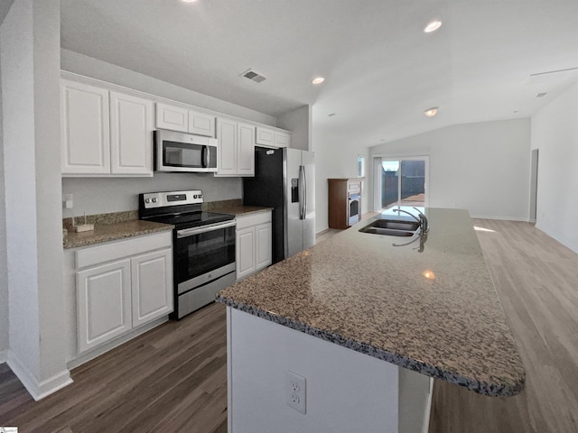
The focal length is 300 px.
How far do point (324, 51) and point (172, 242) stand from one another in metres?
2.42

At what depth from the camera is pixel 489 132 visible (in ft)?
28.2

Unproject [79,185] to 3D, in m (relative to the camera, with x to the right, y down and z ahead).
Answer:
(-1.76, -0.26, 2.51)

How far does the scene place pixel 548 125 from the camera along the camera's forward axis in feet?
21.4

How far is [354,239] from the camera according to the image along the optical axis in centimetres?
193

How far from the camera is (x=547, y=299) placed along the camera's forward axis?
312cm

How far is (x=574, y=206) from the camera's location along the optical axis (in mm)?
5062

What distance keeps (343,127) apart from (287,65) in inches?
141

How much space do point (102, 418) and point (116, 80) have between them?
2.70 m

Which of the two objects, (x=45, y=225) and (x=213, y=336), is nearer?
(x=45, y=225)

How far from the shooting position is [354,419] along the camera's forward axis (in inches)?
32.0

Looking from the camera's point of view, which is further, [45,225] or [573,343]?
[573,343]

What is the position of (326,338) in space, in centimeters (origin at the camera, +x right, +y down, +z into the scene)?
(10, 33, 80)

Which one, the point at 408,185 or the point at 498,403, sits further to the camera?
the point at 408,185

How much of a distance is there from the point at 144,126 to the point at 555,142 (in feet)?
24.8

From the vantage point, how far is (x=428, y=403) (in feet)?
5.01

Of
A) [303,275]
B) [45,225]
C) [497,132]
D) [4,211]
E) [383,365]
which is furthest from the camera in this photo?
[497,132]

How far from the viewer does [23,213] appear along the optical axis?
6.06ft

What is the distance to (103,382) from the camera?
1922mm

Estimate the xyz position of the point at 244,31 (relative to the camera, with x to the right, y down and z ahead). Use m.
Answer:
(-0.38, -1.57, 2.51)

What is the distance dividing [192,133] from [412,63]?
289 cm

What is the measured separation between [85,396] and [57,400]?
15 cm

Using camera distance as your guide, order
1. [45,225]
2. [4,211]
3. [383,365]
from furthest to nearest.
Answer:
[4,211], [45,225], [383,365]
